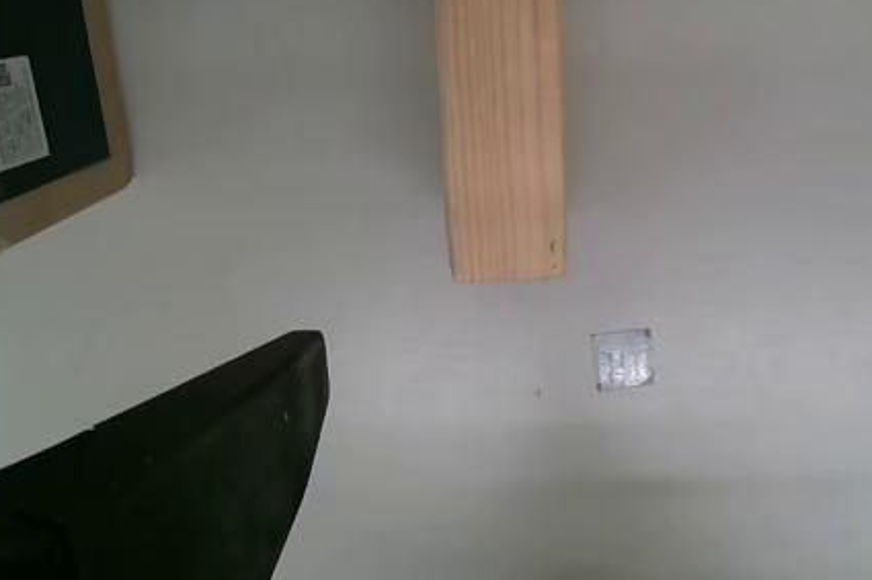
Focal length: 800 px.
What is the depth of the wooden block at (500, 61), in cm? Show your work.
Actual size ≈ 3.5 cm
Opposite edges: (440, 62), (563, 60)
Apparent size = √((563 - 440)² + (62 - 60)²) = 123 px
Depth = focal length × actual size / apparent size = 800 × 3.5 / 123 = 22.8 cm
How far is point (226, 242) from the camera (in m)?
0.30
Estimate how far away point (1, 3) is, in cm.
22.0
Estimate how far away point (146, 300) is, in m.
0.31
